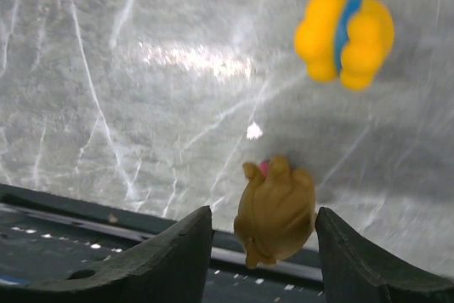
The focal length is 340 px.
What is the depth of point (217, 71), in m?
0.163
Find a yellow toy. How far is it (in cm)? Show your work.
Position in the image: (343, 39)
Edge pixels: (305, 19), (386, 57)
Size in the image = sqrt((386 - 305)^2 + (57 - 19)^2) = 89 px
True size: about 2.8 cm
Depth = focal length * true size / size in the image = 340 * 2.8 / 89 = 10.7 cm
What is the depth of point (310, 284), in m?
0.230
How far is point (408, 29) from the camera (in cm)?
14.0
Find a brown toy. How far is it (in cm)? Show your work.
Position in the image: (274, 223)
Edge pixels: (272, 158), (276, 260)
Size in the image = sqrt((276 - 272)^2 + (260 - 158)^2) = 102 px
True size: about 4.7 cm
Depth = focal length * true size / size in the image = 340 * 4.7 / 102 = 15.7 cm
